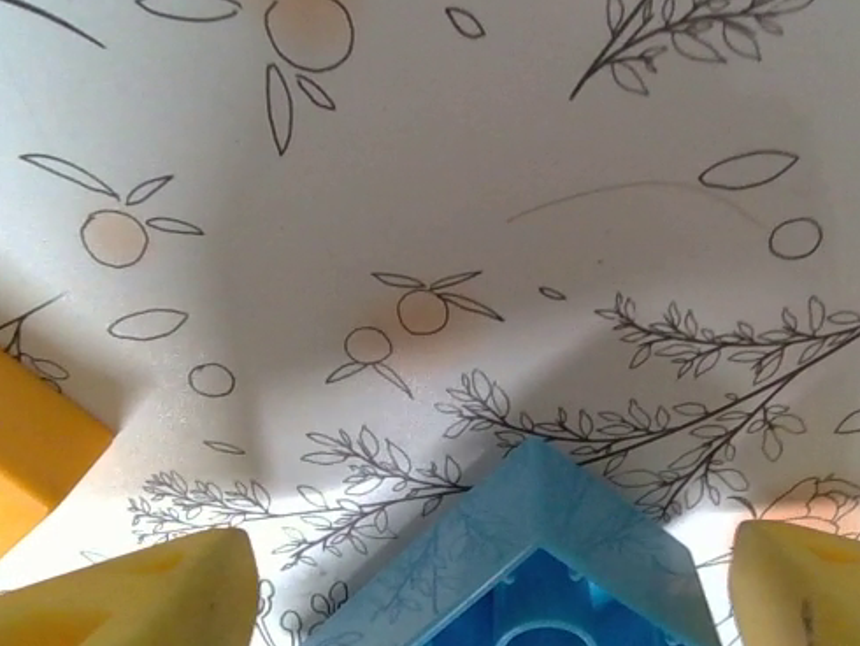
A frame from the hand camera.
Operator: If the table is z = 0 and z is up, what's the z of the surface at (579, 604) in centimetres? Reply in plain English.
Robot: It's 1.9 cm up.
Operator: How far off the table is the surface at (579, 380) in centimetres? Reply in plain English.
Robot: Its height is 0.0 cm.
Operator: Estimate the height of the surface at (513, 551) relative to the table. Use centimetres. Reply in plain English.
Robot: Its height is 1.9 cm.
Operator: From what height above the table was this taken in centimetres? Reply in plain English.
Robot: The camera is at 8.1 cm.
